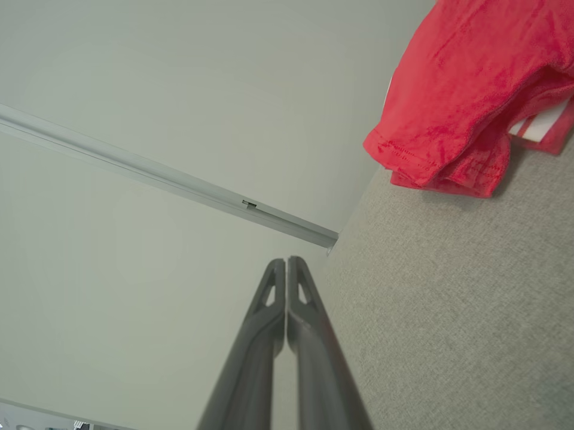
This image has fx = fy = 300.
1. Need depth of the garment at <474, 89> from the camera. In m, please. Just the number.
0.18
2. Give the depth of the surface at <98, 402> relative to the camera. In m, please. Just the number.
0.99
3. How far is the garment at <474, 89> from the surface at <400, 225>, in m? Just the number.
0.14
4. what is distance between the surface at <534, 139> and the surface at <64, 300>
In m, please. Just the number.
1.07
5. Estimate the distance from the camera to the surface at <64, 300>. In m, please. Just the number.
0.82
